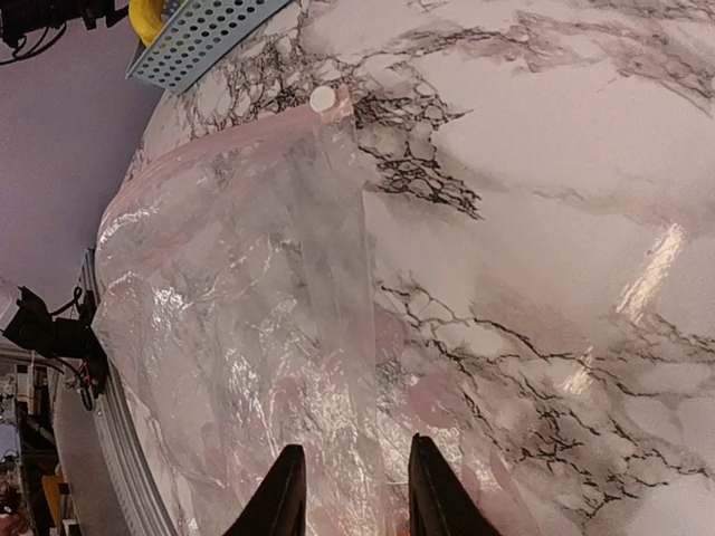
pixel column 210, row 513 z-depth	0.25 meters.
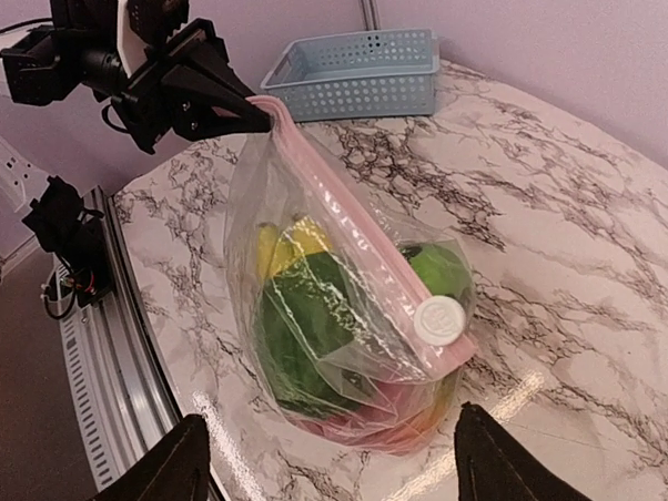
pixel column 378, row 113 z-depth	0.60 meters.
